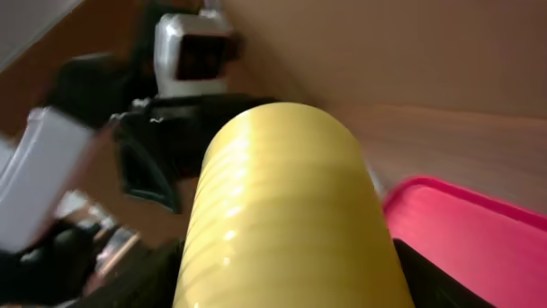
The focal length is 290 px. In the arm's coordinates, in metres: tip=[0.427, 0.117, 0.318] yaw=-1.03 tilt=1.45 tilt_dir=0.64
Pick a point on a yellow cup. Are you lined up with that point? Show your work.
Yellow cup: pixel (289, 248)
Where the gripper would land, going straight down: (284, 252)
Gap right in the picture ~ 0.017 m
Gap up in the picture ~ -0.017 m
Picture right, in the arm's axes = (cos(yaw), sin(yaw)) = (cos(-1.03), sin(-1.03)) = (0.515, -0.857)
Picture up, in the arm's axes = (-sin(yaw), cos(yaw)) = (0.857, 0.515)
Move = gap right * picture right + gap up * picture up = 0.017 * (0.515, -0.857) + (-0.017) * (0.857, 0.515) = (-0.006, -0.023) m
Target = tip + move = (0.427, 0.117) + (-0.006, -0.023) = (0.421, 0.094) m
Distance to move = sqrt((-0.006)**2 + (-0.023)**2) = 0.024 m
Lined up (within 0.02 m)? 0.024 >= 0.02, so no
